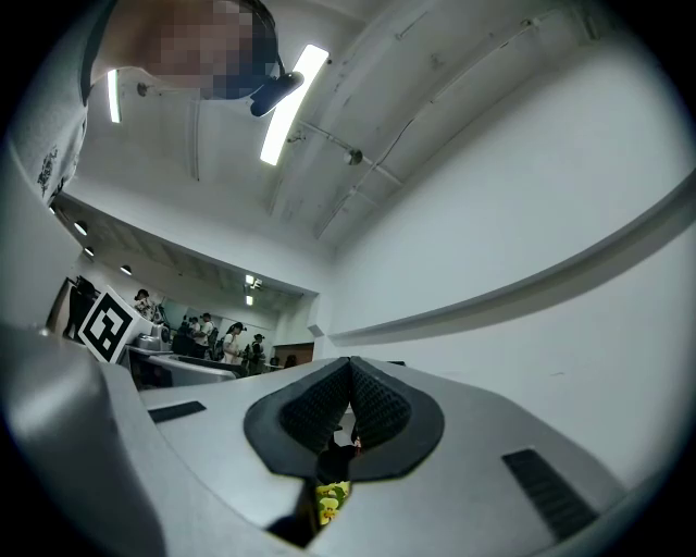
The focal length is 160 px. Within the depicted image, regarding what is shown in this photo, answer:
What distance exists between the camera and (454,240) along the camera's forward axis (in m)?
1.073

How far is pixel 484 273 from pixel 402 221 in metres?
1.054

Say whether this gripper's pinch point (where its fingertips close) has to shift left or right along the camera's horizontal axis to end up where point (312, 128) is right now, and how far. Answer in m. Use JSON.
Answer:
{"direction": "left", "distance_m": 0.374}

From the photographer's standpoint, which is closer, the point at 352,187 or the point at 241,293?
the point at 352,187

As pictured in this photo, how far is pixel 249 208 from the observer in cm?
246.3

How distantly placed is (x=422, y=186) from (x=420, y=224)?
51.2 centimetres

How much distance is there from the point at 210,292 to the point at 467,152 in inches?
303.79

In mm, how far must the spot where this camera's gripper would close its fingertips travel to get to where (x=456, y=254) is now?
1213

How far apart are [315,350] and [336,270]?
1360 millimetres

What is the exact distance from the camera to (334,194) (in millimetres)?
2378

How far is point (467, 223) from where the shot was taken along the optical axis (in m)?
1.008

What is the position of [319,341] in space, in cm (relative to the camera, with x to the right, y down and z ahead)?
(-46.8, 99.3, 241.6)

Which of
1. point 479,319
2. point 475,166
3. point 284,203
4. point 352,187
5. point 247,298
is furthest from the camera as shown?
point 247,298

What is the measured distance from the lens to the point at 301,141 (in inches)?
62.45

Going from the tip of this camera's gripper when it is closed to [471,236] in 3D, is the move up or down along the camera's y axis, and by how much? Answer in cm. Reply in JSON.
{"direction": "up", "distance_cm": 32.8}

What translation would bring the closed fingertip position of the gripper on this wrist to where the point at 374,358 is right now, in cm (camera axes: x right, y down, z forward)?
(26.0, 77.2, 144.1)

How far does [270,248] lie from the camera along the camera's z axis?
2.463m

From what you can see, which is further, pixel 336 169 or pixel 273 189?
pixel 273 189

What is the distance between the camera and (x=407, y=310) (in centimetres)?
125.2

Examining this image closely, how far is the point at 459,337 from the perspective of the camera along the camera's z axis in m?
0.939

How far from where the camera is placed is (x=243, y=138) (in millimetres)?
1603

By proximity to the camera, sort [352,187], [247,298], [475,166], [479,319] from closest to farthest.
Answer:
[479,319] → [475,166] → [352,187] → [247,298]

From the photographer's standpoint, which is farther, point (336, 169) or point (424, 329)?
point (336, 169)

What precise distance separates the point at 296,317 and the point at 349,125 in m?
4.284

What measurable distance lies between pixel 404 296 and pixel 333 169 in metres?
1.910

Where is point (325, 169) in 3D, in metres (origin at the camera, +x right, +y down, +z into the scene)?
(-0.329, -1.490, 2.022)

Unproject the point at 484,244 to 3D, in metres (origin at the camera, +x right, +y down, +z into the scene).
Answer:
(0.857, -0.207, 0.861)
